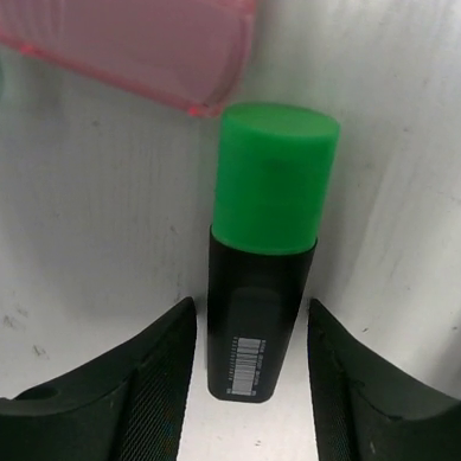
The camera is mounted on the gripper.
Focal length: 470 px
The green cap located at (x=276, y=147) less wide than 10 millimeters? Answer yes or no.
no
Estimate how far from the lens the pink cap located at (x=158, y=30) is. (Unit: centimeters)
That's 8.7 centimeters.
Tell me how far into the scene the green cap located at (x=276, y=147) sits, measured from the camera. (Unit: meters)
Maybe 0.095 meters.
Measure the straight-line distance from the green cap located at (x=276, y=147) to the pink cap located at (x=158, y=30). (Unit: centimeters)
The distance is about 3.1 centimeters.
